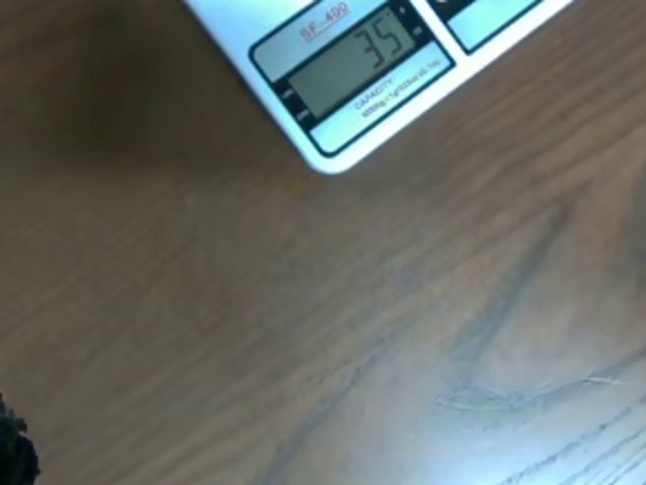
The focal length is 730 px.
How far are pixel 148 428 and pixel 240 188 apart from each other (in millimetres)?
103

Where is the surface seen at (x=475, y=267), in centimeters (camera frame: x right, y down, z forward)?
(6.4, 1.0, 30.3)

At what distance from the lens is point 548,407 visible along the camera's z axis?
29.8cm

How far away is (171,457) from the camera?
0.303 metres

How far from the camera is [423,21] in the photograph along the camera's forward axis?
293mm

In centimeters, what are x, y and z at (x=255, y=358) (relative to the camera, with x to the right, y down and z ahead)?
(-2.7, 4.7, 30.4)

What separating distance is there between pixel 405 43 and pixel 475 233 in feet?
0.276

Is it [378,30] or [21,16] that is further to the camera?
[21,16]

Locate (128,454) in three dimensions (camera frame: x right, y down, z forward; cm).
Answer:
(-7.7, 8.5, 30.3)

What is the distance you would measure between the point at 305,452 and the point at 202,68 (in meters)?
0.166

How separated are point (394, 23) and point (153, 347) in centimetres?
16.5

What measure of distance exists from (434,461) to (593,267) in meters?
0.104

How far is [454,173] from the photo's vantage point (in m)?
0.305

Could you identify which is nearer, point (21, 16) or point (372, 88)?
point (372, 88)

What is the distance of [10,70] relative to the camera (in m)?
0.314

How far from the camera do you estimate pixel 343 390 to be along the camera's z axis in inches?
11.88

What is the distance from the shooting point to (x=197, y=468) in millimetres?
302

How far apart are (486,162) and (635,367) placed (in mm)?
106

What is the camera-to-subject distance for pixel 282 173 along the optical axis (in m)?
0.308

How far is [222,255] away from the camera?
30.6cm
